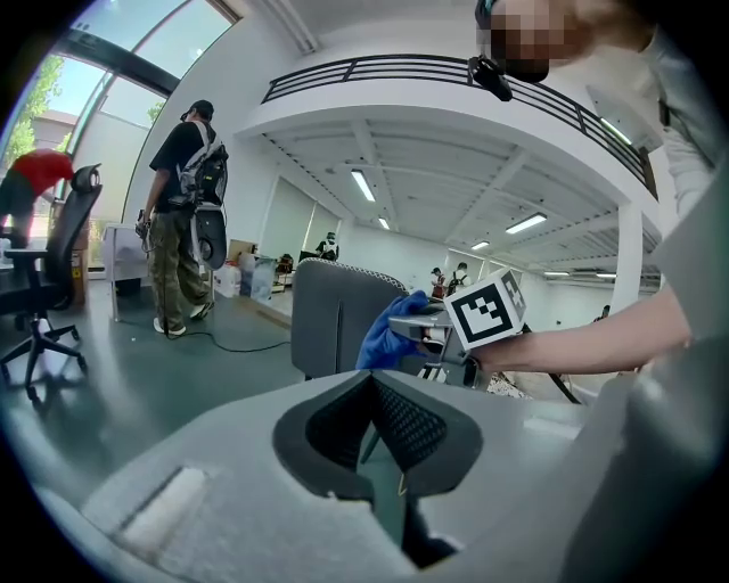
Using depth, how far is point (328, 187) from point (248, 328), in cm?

Best guess: 410.1 centimetres.

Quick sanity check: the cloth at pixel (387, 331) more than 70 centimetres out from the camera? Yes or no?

no

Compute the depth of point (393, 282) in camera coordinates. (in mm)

The depth is 327 millimetres.

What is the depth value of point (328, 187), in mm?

That's 4138 millimetres.

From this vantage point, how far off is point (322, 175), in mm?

Maybe 3489 millimetres.

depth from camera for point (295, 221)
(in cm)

Estimated at 394.6 centimetres.

